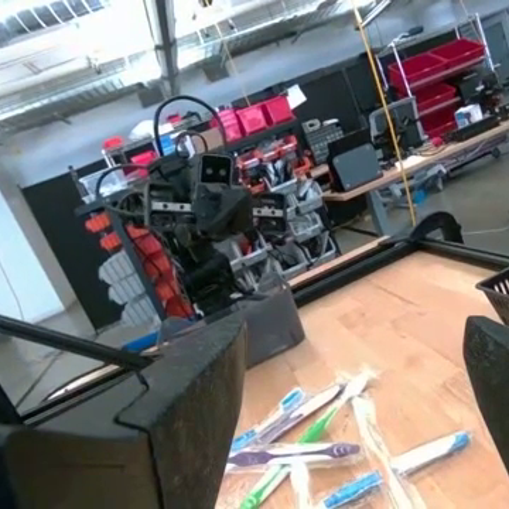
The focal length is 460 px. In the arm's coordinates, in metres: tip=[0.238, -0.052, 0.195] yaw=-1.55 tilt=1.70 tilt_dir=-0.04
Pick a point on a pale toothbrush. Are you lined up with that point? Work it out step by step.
Pale toothbrush: pixel (447, 444)
Going straight down, the gripper lands: below the image
Gap right in the image ~ 0.024 m
Gap up in the image ~ 0.203 m
Image right, in the arm's axes = (cos(yaw), sin(yaw)) = (cos(-1.55), sin(-1.55)) = (0.021, -1.000)
Image up, in the arm's axes = (-sin(yaw), cos(yaw)) = (1.000, 0.021)
Move = gap right * image right + gap up * image up = 0.024 * (0.021, -1.000) + 0.203 * (1.000, 0.021) = (0.204, -0.020) m
New position = tip + move = (0.238, -0.052) + (0.204, -0.020) = (0.442, -0.072) m
Length of the move = sqrt(0.204**2 + (-0.020)**2) = 0.205 m
Lined up (within 0.02 m)? 0.205 >= 0.02, so no
